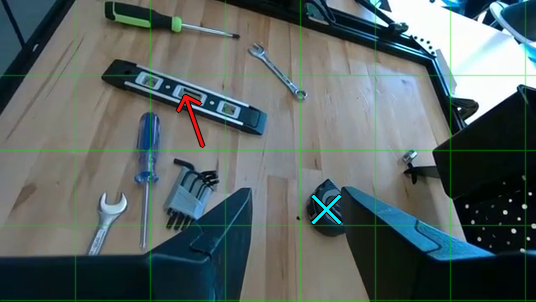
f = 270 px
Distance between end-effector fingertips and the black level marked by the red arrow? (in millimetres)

From the end effector fingertips to the black level marked by the red arrow it is 318 millimetres.

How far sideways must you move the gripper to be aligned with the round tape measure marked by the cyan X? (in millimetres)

Compared with the fingertips, the round tape measure marked by the cyan X sits off to the side by 56 millimetres right.

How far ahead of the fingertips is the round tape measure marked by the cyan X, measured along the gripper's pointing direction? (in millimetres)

Counting only the direction the gripper points, the round tape measure marked by the cyan X is ahead of the jaw tips by 199 millimetres.

